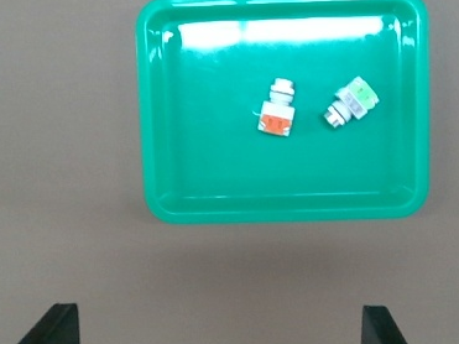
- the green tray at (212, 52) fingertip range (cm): 44.3
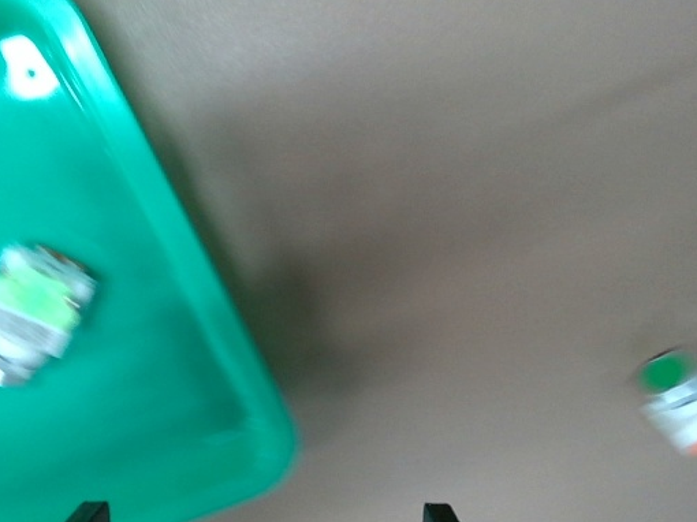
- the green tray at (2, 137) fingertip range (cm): 19.3
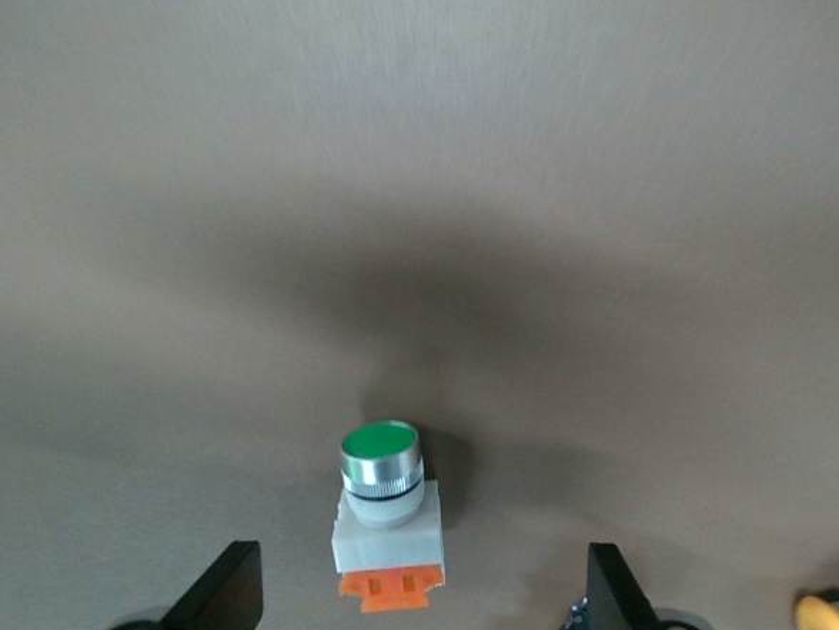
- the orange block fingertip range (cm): 4.6
